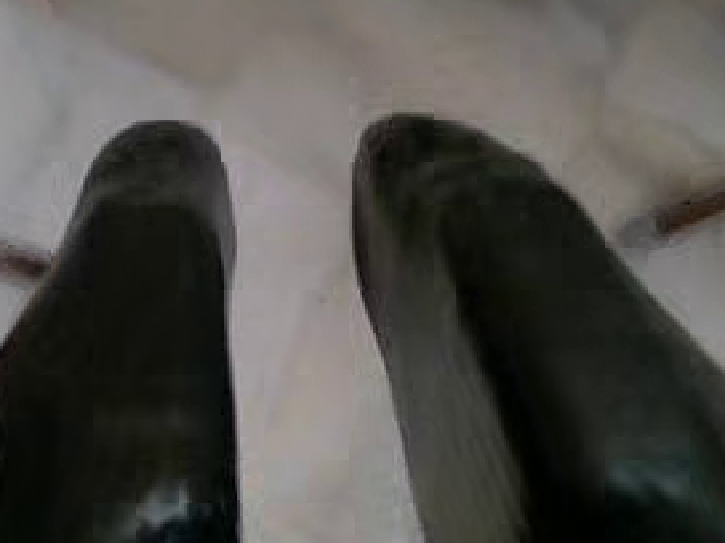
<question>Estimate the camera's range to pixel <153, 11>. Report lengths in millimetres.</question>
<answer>Roughly 967 mm from the viewpoint.</answer>
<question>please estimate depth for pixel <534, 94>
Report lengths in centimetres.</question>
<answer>About 96.8 cm from the camera.</answer>
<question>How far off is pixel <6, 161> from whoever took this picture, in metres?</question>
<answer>Approximately 0.864 m.</answer>
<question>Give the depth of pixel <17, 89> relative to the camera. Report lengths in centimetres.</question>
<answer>I'd estimate 89.9 cm.</answer>
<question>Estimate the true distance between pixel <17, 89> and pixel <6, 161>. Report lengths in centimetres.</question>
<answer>7.7 cm</answer>
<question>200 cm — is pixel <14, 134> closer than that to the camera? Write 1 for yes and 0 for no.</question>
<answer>1</answer>
